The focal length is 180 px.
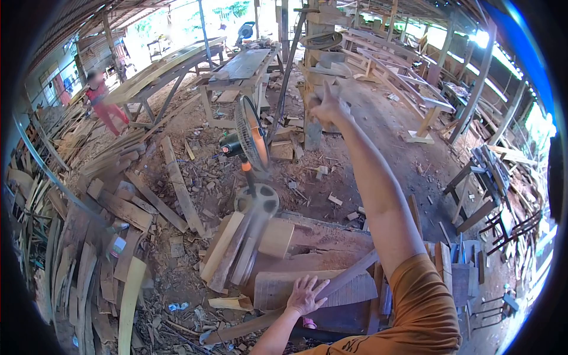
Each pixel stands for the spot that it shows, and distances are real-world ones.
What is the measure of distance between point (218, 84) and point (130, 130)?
81.34 inches

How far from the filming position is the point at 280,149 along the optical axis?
71.63 inches

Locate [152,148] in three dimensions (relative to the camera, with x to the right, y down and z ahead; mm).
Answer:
(-1692, -377, 1870)

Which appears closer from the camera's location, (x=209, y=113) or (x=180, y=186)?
(x=180, y=186)

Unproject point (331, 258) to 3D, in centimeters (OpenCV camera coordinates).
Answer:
(19.3, 32.9, 67.4)

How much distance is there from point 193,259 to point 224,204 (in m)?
0.581

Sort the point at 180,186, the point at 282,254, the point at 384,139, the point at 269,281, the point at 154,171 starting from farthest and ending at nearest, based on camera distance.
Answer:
1. the point at 384,139
2. the point at 154,171
3. the point at 180,186
4. the point at 282,254
5. the point at 269,281

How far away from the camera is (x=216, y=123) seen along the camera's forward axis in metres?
2.089

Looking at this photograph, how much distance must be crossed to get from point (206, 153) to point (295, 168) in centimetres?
99.2

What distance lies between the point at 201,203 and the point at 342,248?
1376mm

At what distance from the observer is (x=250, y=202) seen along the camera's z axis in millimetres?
1465

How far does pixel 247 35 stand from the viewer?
2.192 m

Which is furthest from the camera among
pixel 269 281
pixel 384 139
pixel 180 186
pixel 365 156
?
pixel 384 139

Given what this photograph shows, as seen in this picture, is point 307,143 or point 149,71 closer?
point 307,143

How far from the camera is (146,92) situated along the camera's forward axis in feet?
5.367

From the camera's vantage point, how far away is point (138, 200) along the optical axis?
1.399 metres

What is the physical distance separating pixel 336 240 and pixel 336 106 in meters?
0.558

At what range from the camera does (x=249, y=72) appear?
1531mm

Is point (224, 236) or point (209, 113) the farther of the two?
point (209, 113)

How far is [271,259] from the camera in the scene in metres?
0.677

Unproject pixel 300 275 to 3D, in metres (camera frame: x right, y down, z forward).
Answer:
(0.058, 0.349, 0.587)

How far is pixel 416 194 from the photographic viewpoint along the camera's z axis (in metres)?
1.574

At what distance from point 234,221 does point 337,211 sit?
994 mm
